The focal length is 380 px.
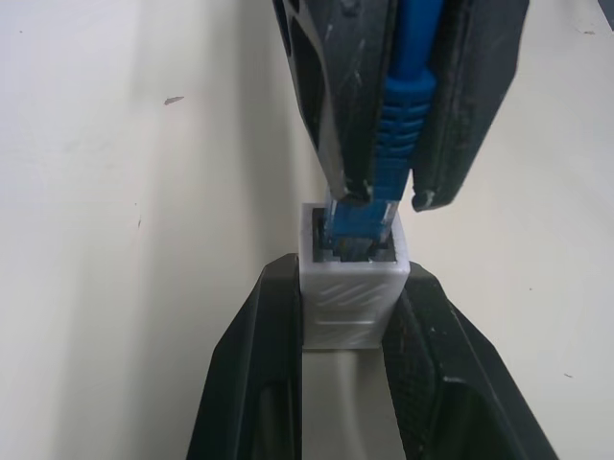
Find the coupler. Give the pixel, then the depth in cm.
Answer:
(354, 287), 7.3 cm

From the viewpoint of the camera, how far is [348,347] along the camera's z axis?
0.294 feet

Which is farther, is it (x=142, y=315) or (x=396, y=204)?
(x=142, y=315)

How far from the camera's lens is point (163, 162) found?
0.12 m

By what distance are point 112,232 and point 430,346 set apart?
9.2 cm

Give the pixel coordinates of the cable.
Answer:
(407,95)

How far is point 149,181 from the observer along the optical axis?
0.389 ft

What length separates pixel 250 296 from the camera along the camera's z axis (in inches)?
2.91

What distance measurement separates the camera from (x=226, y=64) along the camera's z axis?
5.69 inches

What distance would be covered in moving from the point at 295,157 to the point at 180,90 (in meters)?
0.05

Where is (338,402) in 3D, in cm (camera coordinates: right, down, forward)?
(0.7, 4.0, 8.8)

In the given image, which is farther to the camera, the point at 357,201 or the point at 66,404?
the point at 66,404

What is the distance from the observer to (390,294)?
74 millimetres

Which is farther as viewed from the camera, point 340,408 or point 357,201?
point 340,408

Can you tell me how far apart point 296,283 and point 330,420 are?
0.04 m

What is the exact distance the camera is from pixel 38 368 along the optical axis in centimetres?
9.0

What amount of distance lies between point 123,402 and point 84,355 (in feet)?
0.05

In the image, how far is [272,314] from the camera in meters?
0.07

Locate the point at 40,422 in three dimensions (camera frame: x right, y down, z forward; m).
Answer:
(-0.061, 0.044, 0.085)
